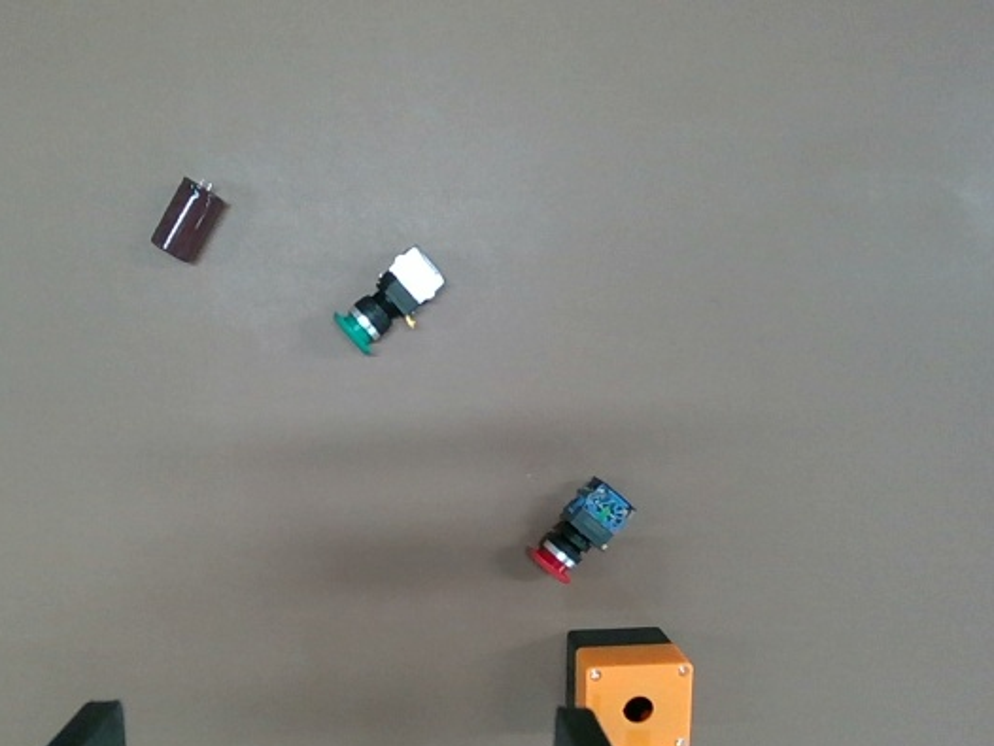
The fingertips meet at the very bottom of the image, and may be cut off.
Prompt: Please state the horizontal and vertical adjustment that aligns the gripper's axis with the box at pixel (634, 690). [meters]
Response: Go 0.189 m right and 0.152 m down.

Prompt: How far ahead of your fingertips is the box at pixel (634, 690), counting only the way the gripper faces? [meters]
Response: 0.349 m or so.

